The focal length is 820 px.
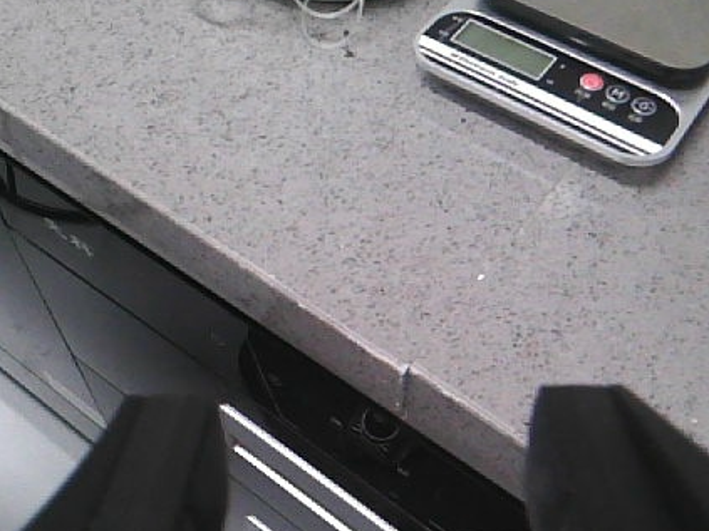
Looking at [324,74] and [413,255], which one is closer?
[413,255]

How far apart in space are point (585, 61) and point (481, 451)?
8.42 inches

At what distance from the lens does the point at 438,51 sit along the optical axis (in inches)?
17.29

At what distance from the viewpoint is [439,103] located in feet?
1.465

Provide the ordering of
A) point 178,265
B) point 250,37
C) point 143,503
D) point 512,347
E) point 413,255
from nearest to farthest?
point 143,503 < point 512,347 < point 413,255 < point 178,265 < point 250,37

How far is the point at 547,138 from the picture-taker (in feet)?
1.421

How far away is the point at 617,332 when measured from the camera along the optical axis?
0.366 metres

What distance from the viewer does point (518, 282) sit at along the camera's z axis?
0.380 meters

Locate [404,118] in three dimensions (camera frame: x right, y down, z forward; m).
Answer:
(0.027, -0.079, 0.439)

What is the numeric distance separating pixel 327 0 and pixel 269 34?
0.149ft

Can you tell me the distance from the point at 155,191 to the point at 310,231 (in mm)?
81

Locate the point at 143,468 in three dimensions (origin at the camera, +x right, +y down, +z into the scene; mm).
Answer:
(-25, 24, 98)

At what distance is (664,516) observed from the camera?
0.091 metres

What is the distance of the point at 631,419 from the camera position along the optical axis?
11.1 cm

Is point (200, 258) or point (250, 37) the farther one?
point (250, 37)

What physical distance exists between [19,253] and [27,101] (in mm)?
312

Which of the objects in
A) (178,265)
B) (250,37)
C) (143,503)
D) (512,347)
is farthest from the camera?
(250,37)

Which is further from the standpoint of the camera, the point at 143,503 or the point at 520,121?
the point at 520,121

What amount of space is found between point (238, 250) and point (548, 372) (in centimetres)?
15.0

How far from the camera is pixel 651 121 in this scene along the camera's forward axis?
0.411 meters

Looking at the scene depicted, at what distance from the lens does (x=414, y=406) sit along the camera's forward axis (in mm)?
370

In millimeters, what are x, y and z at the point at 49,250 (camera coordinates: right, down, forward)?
(-237, -12, 645)

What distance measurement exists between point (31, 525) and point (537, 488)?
6.3cm
